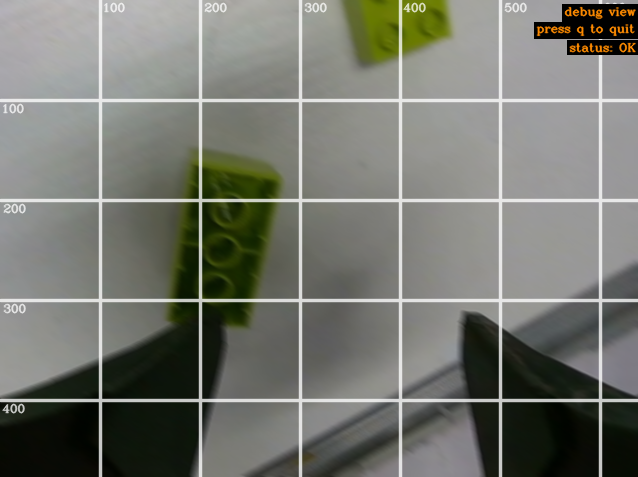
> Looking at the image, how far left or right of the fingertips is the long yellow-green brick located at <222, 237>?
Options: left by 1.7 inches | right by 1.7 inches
left by 1.7 inches
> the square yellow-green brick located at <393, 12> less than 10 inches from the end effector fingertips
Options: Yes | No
Yes
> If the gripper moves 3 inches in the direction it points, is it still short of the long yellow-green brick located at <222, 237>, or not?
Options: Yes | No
No
